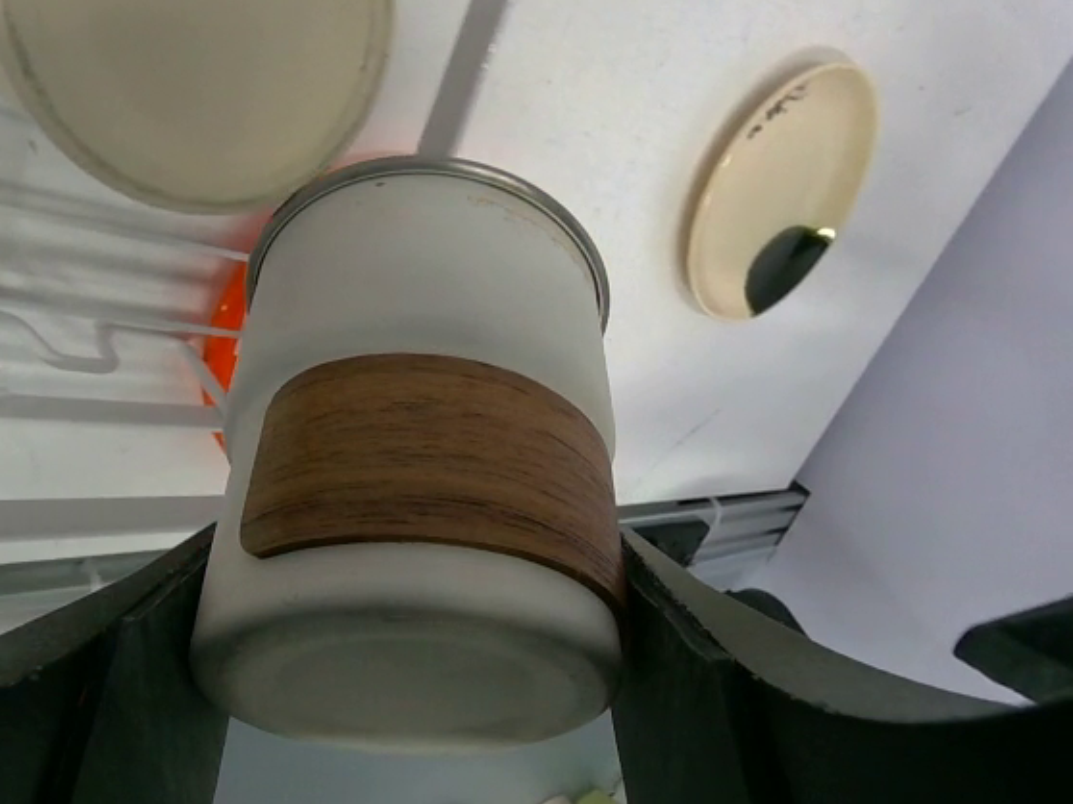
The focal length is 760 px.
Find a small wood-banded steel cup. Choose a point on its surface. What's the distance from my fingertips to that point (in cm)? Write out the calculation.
Where the fingertips would meet: at (424, 533), depth ≈ 14.9 cm
Small wood-banded steel cup: at (422, 477), depth ≈ 9.6 cm
Ahead = object depth − fingertip depth = 9.6 − 14.9 = -5.3 cm
Right of the fingertips ≈ 0.2 cm
Down from the fingertips ≈ -1.3 cm
Straight-line distance = √(ahead² + right² + down²) = √((-5.3)² + 0.2² + (-1.3)²) = 5.5 cm
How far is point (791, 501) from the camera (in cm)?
75.8
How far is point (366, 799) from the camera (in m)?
0.599
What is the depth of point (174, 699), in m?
0.109
